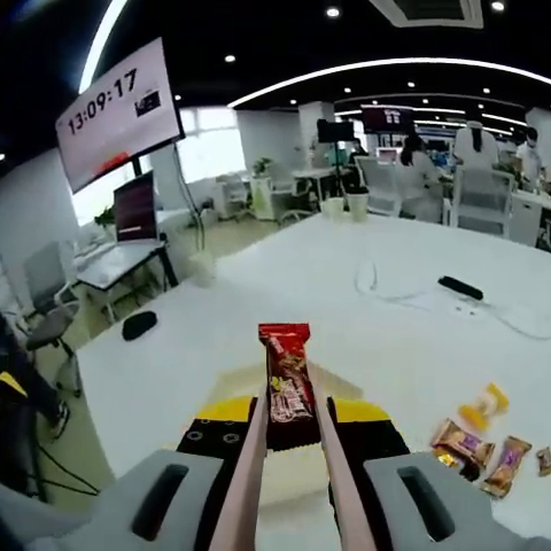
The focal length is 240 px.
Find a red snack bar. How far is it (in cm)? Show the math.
Location: (287, 373)
Edge pixels: (269, 387), (312, 384)
Span in the image = sqrt((312 - 269)^2 + (387 - 384)^2) = 43 px
Real span ≈ 2.3 cm
Depth = focal length * real span / span in the image = 240 * 2.3 / 43 = 12.8 cm
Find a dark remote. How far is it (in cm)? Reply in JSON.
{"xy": [462, 287], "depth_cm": 44.4}
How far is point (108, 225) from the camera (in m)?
1.77
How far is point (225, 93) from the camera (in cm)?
370.1
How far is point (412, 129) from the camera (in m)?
2.04
